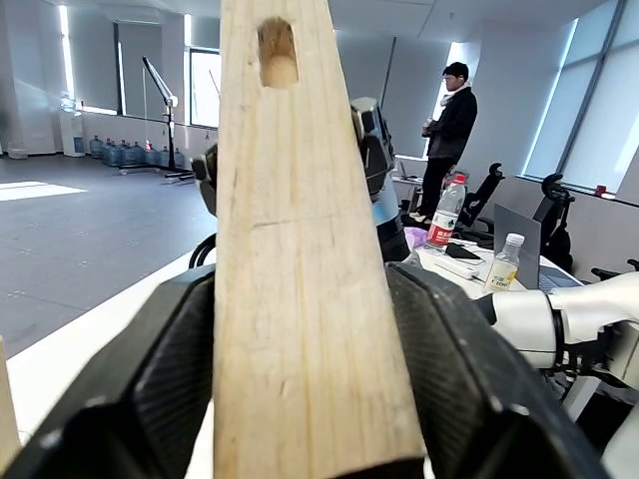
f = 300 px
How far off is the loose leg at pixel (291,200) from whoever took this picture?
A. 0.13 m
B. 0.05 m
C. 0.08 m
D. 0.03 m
C
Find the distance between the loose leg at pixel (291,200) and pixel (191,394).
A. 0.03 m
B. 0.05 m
B
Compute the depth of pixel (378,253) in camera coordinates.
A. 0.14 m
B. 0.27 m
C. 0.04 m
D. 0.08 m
D
